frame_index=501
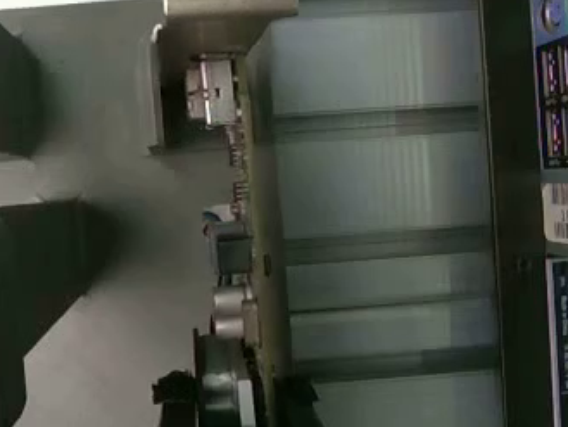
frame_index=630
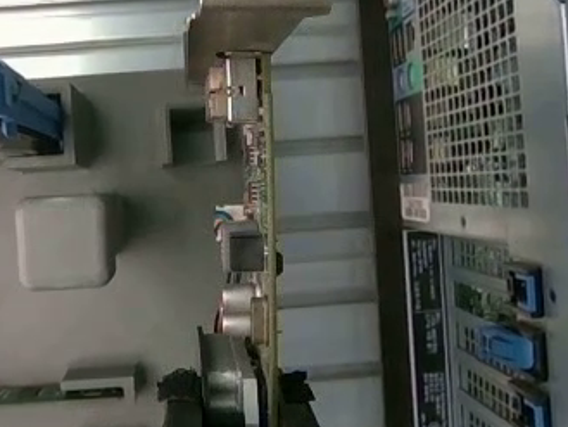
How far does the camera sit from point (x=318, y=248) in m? 0.364 metres
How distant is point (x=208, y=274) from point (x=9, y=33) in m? 0.163 metres
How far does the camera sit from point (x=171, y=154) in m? 0.305 metres
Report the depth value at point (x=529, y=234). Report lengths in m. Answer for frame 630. 0.228 metres
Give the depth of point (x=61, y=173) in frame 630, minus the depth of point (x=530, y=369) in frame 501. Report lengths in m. 0.119 metres
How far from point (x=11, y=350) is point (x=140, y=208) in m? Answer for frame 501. 0.130 metres
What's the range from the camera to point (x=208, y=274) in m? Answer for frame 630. 0.351 metres
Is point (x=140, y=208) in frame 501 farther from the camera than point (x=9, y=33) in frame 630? no
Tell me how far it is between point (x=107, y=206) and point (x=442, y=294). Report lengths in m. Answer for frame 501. 0.113 metres
